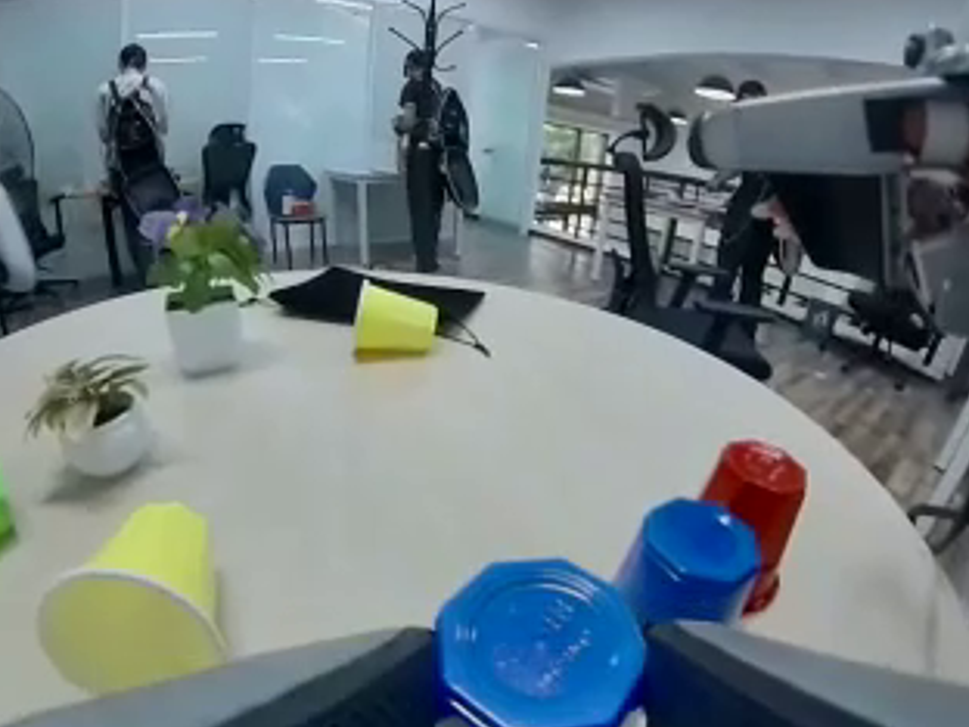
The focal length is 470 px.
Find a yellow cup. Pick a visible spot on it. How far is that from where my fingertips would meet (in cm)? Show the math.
Where the fingertips would meet: pixel (572, 614), depth ≈ 11.0 cm
Yellow cup: pixel (395, 321), depth ≈ 44.4 cm
Forward = object depth - fingertip depth = 44.4 - 11.0 = 33.4 cm
Right of the fingertips ≈ -14.8 cm
Down from the fingertips ≈ -12.9 cm
Distance = √(forward² + right² + down²) = √(33.4² + (-14.8)² + (-12.9)²) = 38.7 cm
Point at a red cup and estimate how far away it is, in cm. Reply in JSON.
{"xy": [762, 483], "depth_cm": 21.4}
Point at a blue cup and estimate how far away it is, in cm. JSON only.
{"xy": [691, 563], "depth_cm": 16.1}
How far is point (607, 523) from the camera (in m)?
0.288
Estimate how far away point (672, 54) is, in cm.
370.5
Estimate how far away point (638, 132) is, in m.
1.354
